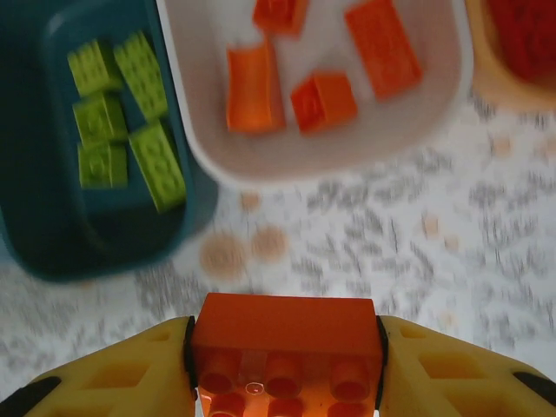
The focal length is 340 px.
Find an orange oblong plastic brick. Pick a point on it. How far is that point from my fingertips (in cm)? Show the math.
Where the fingertips would meet: at (284, 337), depth: about 9.3 cm
Orange oblong plastic brick: at (393, 67), depth: about 22.5 cm
Ahead = object depth - fingertip depth = 22.5 - 9.3 = 13.2 cm
Right of the fingertips: about 7.4 cm
Down from the fingertips: about -12.9 cm
Straight-line distance = sqrt(ahead^2 + right^2 + down^2) = sqrt(13.2^2 + 7.4^2 + (-12.9)^2) = 19.9 cm
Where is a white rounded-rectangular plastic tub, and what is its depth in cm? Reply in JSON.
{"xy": [200, 28], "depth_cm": 25.1}
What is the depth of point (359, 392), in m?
0.080
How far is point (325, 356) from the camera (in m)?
0.079
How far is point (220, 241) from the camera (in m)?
0.278
